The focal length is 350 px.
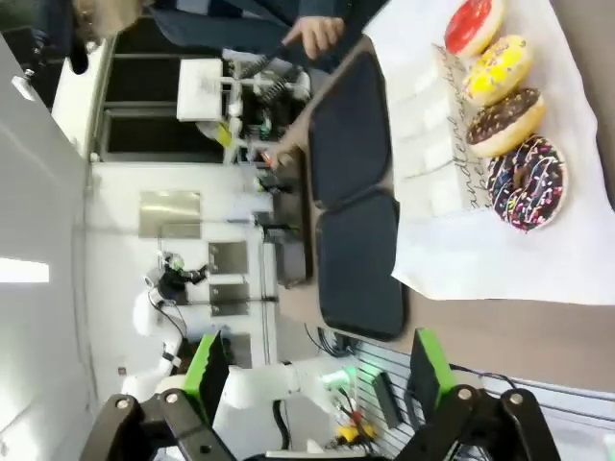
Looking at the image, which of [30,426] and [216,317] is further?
[216,317]

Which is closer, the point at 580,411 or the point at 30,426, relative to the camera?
the point at 580,411

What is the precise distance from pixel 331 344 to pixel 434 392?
933mm

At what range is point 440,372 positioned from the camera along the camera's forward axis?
0.335ft

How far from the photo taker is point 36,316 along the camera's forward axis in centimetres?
225.8

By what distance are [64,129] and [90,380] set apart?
2778 mm

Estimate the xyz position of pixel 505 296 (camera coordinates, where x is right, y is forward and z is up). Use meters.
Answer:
(0.207, 0.313, -0.056)

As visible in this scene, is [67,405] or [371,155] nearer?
[371,155]

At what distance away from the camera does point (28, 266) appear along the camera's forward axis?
2.193 m

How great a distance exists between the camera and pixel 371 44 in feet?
1.796

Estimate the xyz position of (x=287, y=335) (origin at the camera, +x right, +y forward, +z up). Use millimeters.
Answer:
(-160, 3756, -1035)

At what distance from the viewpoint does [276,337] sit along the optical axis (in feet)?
13.396

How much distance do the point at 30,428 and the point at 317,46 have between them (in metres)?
3.048

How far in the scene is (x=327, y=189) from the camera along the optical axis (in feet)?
2.410

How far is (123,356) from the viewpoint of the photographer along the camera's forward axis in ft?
11.455

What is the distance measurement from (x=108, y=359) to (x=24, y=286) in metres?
1.658

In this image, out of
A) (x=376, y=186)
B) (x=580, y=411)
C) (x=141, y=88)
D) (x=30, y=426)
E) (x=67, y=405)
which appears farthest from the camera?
(x=141, y=88)

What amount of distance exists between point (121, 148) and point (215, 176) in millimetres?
1162

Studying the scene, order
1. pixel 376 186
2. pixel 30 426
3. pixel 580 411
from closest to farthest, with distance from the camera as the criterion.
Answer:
pixel 580 411, pixel 376 186, pixel 30 426

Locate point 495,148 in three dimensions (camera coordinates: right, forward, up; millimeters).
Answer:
(159, 252, 77)

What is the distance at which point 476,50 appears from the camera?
0.282 m

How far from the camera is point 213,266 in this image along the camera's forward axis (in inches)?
150.72

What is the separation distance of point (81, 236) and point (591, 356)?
4048 millimetres
